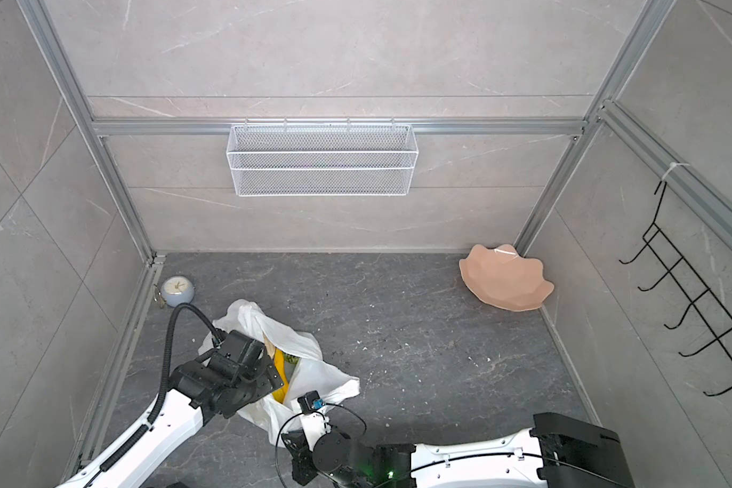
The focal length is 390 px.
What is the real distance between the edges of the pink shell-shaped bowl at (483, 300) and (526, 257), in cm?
20.1
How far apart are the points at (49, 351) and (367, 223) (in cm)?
86.9
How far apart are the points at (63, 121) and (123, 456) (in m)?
0.77
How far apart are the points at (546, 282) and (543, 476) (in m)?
0.80
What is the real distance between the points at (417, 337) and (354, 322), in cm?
17.2
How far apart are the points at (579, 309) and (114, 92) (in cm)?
124.6
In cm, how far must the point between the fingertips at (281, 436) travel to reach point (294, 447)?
3.5
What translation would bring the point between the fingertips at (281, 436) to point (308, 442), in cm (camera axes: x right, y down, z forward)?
5.4, -1.8, -7.6
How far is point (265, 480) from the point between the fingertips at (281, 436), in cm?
14.3
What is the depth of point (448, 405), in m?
0.92
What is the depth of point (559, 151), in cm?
100.4
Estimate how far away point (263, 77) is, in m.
0.85
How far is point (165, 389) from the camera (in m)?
0.53
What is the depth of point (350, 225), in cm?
118.9
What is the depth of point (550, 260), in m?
1.13
